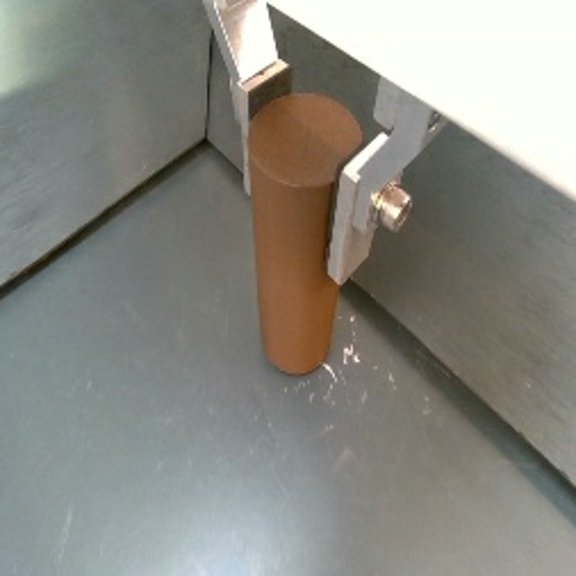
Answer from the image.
(1) Compute the depth difference, pixel (12,55) minus pixel (376,37).
Solution: 14.6 cm.
(2) From the camera, how far is pixel (308,360)?
Solution: 18.6 cm.
(3) Can you tell how far pixel (517,224) is from the camera?
Solution: 17.1 cm.
(4) Camera distance of pixel (340,322)?
Solution: 21.6 cm.
(5) Depth reading at pixel (258,338)?
Solution: 21.3 cm.
